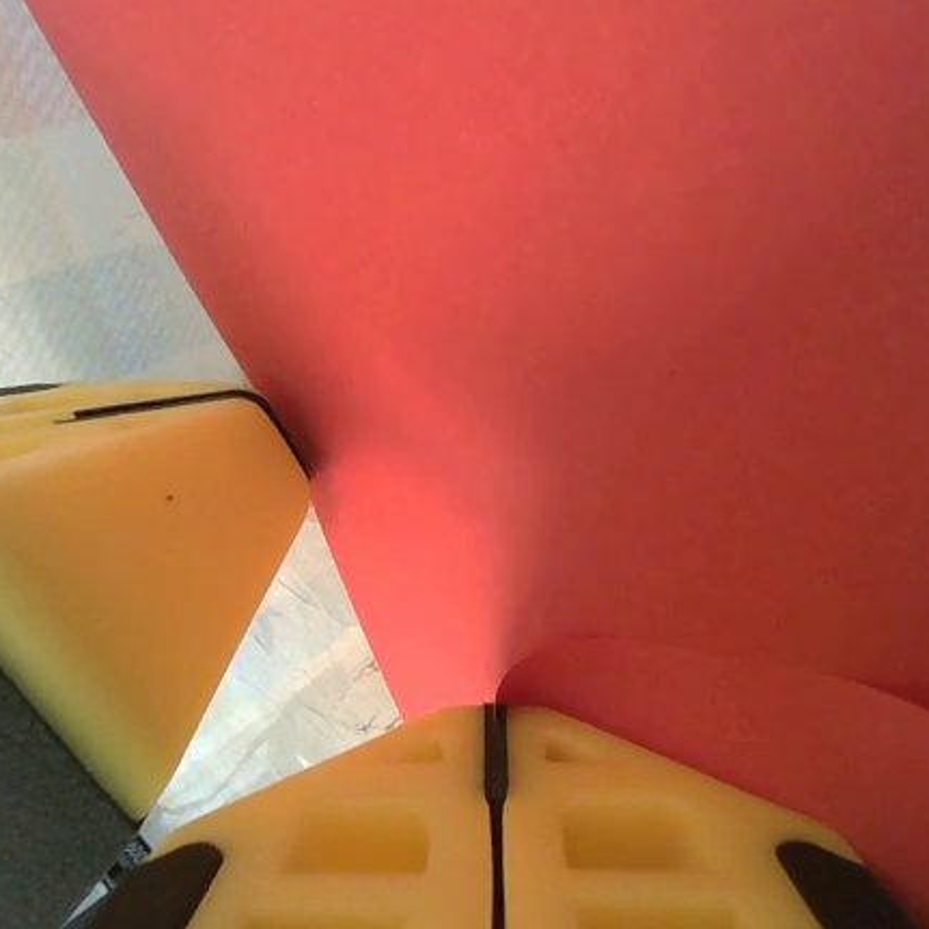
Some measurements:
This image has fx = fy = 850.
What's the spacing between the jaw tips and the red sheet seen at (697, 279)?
about 6.0 centimeters
